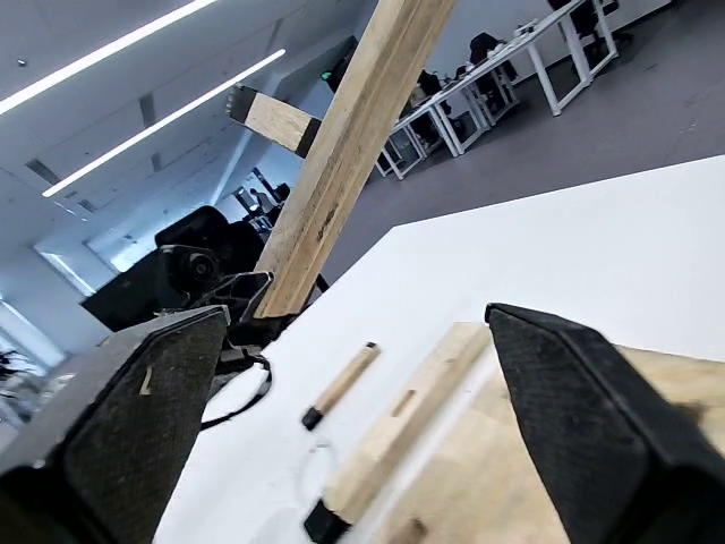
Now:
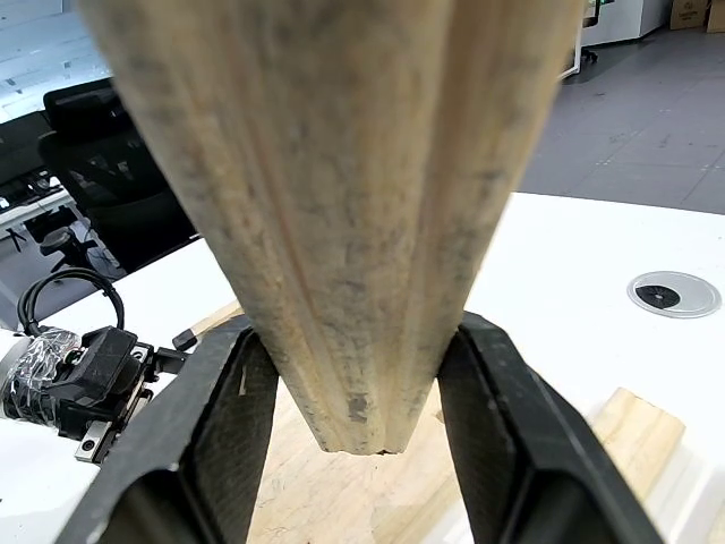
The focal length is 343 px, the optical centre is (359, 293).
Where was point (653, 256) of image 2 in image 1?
out of view
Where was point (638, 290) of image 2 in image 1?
out of view
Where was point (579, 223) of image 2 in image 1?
[712, 186]
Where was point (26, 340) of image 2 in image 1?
hidden
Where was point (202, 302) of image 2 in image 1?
[313, 379]
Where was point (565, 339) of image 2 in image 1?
out of view
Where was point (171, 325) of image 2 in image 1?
[291, 409]
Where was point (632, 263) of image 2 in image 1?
out of view
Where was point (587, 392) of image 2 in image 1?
out of view
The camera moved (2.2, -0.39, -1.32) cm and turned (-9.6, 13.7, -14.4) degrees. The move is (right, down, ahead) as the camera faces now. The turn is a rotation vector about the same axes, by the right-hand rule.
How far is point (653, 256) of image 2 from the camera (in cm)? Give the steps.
Match in image 1: out of view, so can't triangulate
Depth ≈ 31.7 cm
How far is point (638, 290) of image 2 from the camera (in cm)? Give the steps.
Match in image 1: out of view, so can't triangulate
Depth ≈ 29.2 cm
